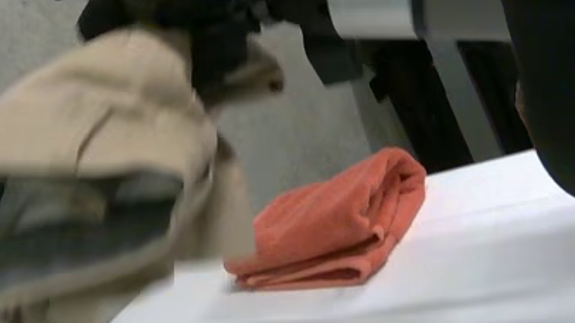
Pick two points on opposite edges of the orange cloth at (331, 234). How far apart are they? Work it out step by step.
Real size ≈ 25.3 cm
Edge pixels: (236, 277), (426, 192)
Size in the image = √((426 - 236)² + (277 - 192)²) = 208 px
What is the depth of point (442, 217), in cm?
62.3
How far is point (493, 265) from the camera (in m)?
0.497
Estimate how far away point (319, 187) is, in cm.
70.2
